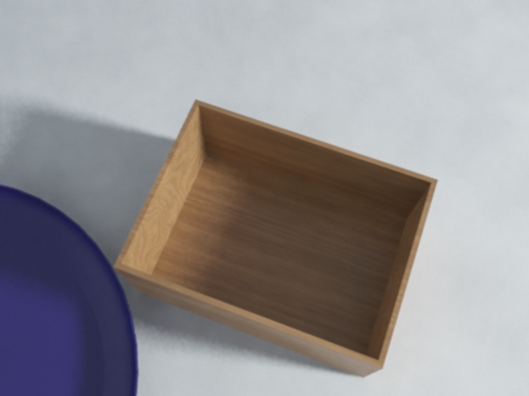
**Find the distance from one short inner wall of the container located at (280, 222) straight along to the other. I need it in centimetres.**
13 centimeters.

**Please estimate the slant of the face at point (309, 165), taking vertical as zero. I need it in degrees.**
0°.

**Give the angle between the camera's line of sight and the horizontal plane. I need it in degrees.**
68°.

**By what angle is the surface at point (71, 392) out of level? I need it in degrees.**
0°.

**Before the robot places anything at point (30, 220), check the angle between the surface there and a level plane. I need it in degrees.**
26°.

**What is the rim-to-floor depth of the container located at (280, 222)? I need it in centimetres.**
6 centimeters.

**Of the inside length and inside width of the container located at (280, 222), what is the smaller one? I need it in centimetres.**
9 centimeters.

